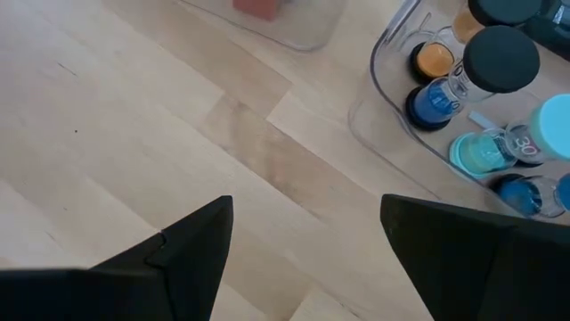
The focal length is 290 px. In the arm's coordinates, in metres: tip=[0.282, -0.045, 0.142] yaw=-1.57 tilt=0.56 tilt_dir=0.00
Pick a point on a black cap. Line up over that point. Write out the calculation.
Black cap: pixel (503, 54)
Spot straight below the gripper: (295, 214)
Gap right in the picture ≈ 0.133 m
Gap up in the picture ≈ 0.101 m
Picture right, in the arm's axes = (cos(yaw), sin(yaw)) = (cos(-1.57), sin(-1.57)) = (0.001, -1.000)
Picture up, in the arm's axes = (-sin(yaw), cos(yaw)) = (1.000, 0.001)
Move = gap right × picture right + gap up × picture up = 0.133 × (0.001, -1.000) + 0.101 × (1.000, 0.001) = (0.101, -0.133) m
Goal = tip + move = (0.282, -0.045) + (0.101, -0.133) = (0.383, -0.178) m
Distance to move = √(0.101² + (-0.133)²) = 0.167 m
Already lined up (within 0.02 m)? 0.167 ≥ 0.02, so no
